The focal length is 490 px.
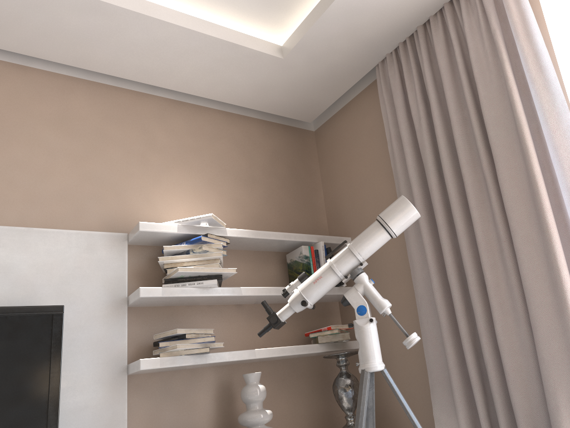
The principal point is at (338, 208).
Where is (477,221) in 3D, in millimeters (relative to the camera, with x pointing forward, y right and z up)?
(2192, 620, -55)

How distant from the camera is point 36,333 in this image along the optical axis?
2032mm

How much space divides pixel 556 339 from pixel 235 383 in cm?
166

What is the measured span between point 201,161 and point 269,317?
1358mm

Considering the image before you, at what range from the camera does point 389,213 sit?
1.98 meters

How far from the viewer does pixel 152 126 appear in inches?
114

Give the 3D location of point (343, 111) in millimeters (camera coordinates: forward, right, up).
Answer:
(3396, 34, 678)

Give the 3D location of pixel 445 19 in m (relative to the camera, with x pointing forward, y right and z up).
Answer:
(2.60, 0.57, 1.01)

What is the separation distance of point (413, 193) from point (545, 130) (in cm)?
76

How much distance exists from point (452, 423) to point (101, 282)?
5.86ft

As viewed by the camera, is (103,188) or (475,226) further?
(103,188)

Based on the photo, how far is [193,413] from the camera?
2.46 m

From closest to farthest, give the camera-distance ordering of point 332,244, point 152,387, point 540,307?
1. point 540,307
2. point 152,387
3. point 332,244

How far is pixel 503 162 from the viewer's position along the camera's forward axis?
2.12 meters

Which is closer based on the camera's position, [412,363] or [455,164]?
[455,164]

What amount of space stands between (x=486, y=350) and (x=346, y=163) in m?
1.65

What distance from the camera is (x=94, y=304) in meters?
2.33

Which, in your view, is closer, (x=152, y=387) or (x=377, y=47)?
(x=152, y=387)

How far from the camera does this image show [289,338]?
2.93 m

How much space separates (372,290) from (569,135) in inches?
39.4

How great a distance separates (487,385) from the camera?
2141mm

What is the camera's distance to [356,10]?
2.54 metres

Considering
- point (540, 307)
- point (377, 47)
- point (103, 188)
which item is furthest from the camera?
point (377, 47)
